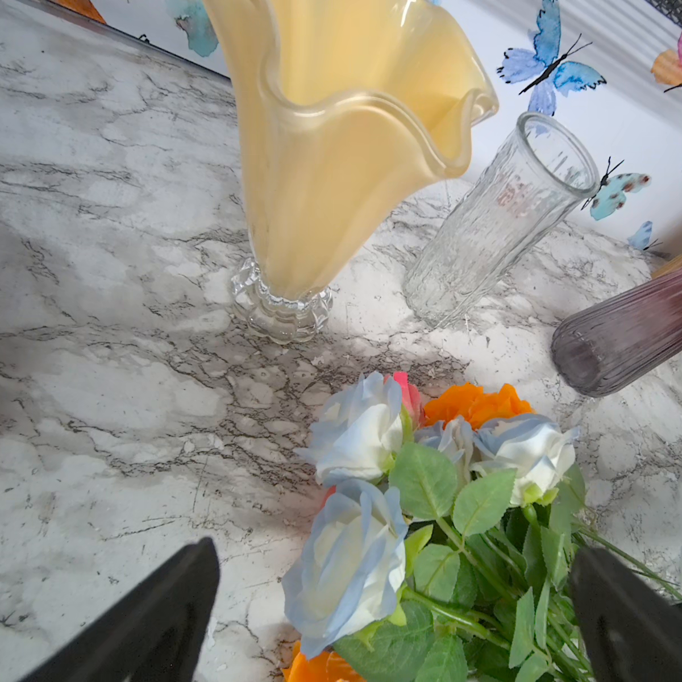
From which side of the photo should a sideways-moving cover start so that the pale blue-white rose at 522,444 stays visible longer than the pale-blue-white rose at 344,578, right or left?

left

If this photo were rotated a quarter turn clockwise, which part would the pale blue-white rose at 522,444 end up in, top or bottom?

bottom

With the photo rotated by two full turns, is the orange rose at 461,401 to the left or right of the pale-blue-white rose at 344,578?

right

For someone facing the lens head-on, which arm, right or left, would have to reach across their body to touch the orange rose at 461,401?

right

